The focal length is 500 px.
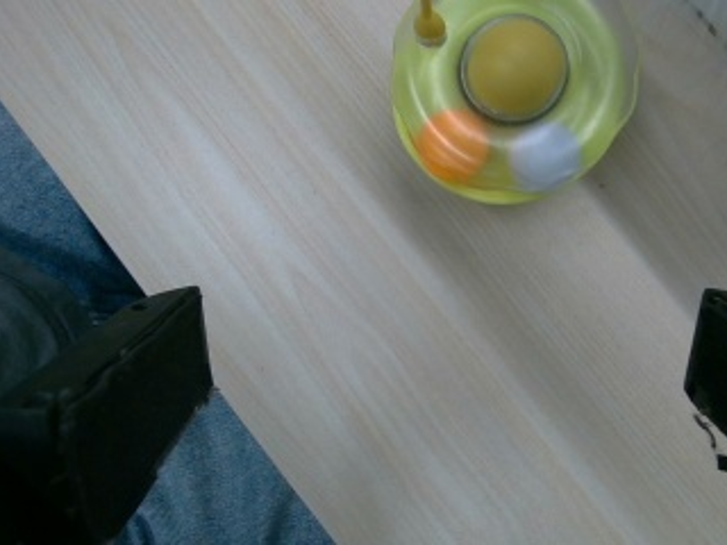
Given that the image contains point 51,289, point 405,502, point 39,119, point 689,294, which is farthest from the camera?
point 51,289

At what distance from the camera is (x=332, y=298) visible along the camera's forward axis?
23.1 centimetres

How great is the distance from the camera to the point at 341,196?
0.230m

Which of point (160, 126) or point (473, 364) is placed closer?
point (473, 364)

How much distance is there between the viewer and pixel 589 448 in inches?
8.39

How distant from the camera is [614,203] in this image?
0.686ft

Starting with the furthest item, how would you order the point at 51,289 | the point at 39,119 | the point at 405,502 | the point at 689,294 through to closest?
1. the point at 51,289
2. the point at 39,119
3. the point at 405,502
4. the point at 689,294

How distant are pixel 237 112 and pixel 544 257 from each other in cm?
15.7

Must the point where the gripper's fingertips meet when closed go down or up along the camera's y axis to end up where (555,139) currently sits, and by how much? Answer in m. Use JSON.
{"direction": "up", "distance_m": 0.052}

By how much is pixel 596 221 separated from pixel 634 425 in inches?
3.65

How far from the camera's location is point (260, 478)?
0.258 meters

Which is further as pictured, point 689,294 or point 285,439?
point 285,439

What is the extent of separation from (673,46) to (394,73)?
12.9cm

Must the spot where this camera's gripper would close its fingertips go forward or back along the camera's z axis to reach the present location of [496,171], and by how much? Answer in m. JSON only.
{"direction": "forward", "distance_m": 0.059}

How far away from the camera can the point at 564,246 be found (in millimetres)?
213

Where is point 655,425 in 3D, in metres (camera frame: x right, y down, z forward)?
(0.129, 0.068, 0.208)

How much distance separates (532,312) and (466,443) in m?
0.067

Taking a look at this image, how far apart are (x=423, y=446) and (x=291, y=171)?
141 millimetres

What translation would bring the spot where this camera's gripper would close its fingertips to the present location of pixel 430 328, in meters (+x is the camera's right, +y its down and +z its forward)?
(0.013, 0.019, 0.113)

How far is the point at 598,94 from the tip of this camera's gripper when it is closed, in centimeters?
10.1

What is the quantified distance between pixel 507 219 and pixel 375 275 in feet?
0.213

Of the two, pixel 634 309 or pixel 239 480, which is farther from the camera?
pixel 239 480

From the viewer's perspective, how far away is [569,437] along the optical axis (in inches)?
8.44

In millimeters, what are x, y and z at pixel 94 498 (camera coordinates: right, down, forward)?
(-33, 28, 63)

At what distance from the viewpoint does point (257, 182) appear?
237 millimetres

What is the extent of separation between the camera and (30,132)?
0.256 metres

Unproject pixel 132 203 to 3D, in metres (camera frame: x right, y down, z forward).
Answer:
(-0.111, -0.034, 0.247)
